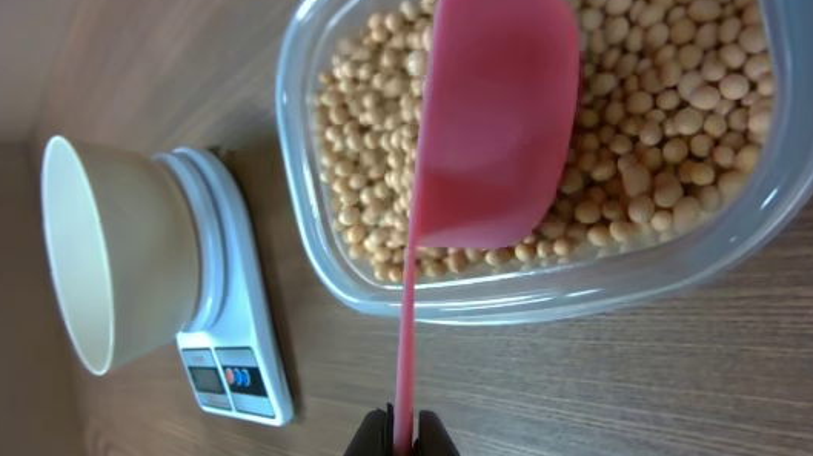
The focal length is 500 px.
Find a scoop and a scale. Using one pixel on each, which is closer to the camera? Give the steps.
Scoop: pixel (503, 79), depth ≈ 10.6 cm
Scale: pixel (226, 340), depth ≈ 37.7 cm
Compare the depths: 10.6 < 37.7
Closer: scoop
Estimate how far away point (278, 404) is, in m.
0.348
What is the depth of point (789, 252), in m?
0.145
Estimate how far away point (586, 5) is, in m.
0.143
